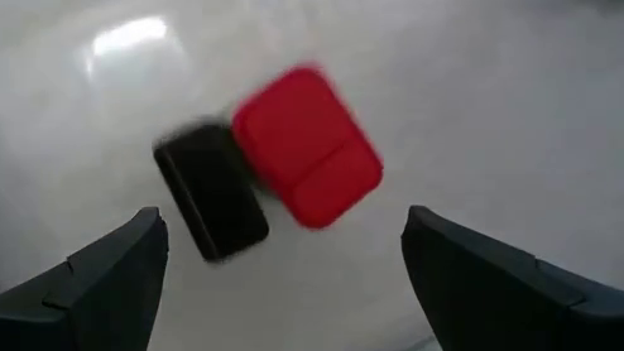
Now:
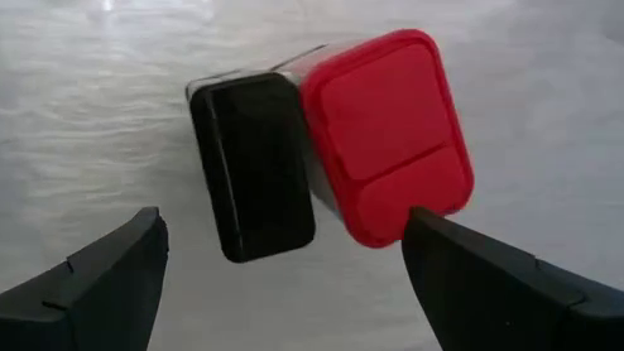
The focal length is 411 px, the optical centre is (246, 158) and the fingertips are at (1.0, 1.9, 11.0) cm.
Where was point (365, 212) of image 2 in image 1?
[303, 205]
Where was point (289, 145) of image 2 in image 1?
[232, 169]
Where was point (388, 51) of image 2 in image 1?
[285, 84]
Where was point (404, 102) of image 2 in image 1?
[309, 118]
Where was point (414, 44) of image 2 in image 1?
[304, 75]
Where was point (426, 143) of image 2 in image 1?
[334, 143]
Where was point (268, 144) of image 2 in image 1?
[213, 170]
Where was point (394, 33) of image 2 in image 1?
[289, 71]
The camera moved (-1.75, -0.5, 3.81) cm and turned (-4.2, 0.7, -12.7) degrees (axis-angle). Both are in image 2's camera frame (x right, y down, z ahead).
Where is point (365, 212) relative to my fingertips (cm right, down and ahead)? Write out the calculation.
In image 1: (303, 205)
Lens distortion: small
Corrected for the turn = (303, 205) rotated by (4.2, -0.7, 12.7) degrees = (289, 186)
Shift in x = 289 - 365 = -76 px
Pixels from centre = 289 - 246 = 43 px
Depth = (focal length * move right - pixels from centre * move ahead) / shift = (411 * (-1.75) - 43 * 3.81) / (-76) = (-719.25 - 163.83) / (-76) = -883.08 / (-76) = 11.6 cm
Right of the camera = (x - centre x) * depth / focal length = (365 - 246) * 11.6 / 411 = 3.4 cm
Down from the camera = (y - centre y) * depth / focal length = (212 - 158) * 11.6 / 411 = 1.5 cm
From the fingertips = (right, down, depth) - fingertips = (3.4, 1.5, 11.6) - (1.0, 1.9, 11.0) = (2.4, -0.4, 0.6) cm
If I closed now, would that point be between the fingertips? maybe
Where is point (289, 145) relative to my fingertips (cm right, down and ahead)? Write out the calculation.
In image 1: (232, 169)
Lens distortion: small
Corrected for the turn = (232, 169) rotated by (4.2, -0.7, 12.7) degrees = (228, 135)
Shift in x = 228 - 289 = -61 px
Pixels from centre = 228 - 246 = -18 px
Depth = (focal length * move right - pixels from centre * move ahead) / shift = (411 * (-1.75) - (-18) * 3.81) / (-61) = (-719.25 - (-68.58)) / (-61) = -650.67 / (-61) = 10.7 cm
Right of the camera = (x - centre x) * depth / focal length = (289 - 246) * 10.7 / 411 = 1.1 cm
Down from the camera = (y - centre y) * depth / focal length = (145 - 158) * 10.7 / 411 = -0.3 cm
From the fingertips = (right, down, depth) - fingertips = (1.1, -0.3, 10.7) - (1.0, 1.9, 11.0) = (0.1, -2.2, -0.3) cm
If I closed now, would that point be between the fingertips? no
